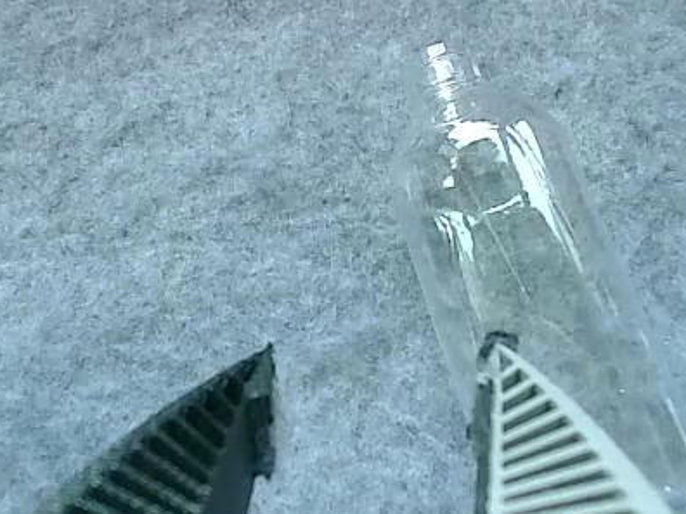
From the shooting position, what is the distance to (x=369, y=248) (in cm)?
19.6

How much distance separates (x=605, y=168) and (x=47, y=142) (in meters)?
0.147

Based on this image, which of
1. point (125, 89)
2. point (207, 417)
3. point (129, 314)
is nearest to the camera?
point (207, 417)

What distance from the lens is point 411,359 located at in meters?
0.186

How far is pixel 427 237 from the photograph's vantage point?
197mm

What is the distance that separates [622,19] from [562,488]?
16.8 cm

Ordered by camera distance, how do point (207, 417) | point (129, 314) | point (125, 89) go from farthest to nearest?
point (125, 89)
point (129, 314)
point (207, 417)

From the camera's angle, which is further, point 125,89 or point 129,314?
point 125,89

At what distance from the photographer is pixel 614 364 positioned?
18.7cm

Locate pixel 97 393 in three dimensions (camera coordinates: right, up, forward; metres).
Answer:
(-0.058, -0.032, 0.182)

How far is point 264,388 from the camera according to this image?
12.3 centimetres

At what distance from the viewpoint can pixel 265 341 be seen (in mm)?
187

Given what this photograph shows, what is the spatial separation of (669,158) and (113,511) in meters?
0.169

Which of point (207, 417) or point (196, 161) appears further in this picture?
point (196, 161)

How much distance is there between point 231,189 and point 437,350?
6.7 cm

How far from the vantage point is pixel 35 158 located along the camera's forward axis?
205 millimetres

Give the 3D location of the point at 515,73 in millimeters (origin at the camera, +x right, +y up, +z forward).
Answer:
(47, 50, 216)

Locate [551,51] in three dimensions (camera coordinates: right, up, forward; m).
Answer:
(0.057, 0.056, 0.219)

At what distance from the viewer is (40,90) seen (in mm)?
213

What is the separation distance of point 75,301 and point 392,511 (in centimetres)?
9.1

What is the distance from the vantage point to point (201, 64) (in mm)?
217

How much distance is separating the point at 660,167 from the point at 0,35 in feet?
0.605
